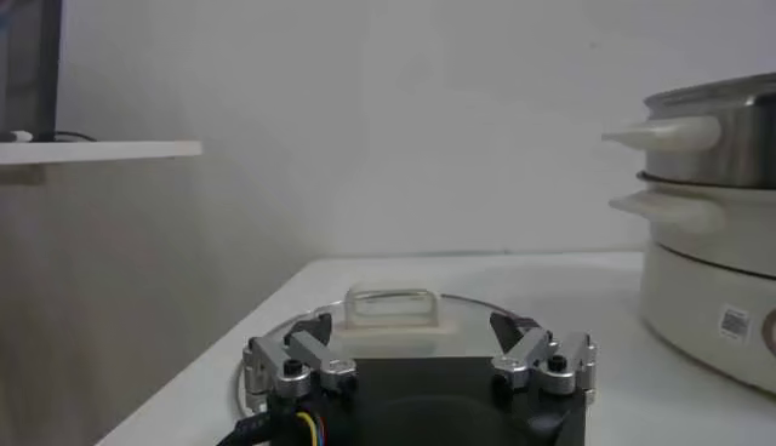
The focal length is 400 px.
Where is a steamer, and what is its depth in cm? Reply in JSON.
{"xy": [715, 133], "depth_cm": 26.9}
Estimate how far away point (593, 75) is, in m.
0.61
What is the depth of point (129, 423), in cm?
30.3
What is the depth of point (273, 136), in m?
0.70
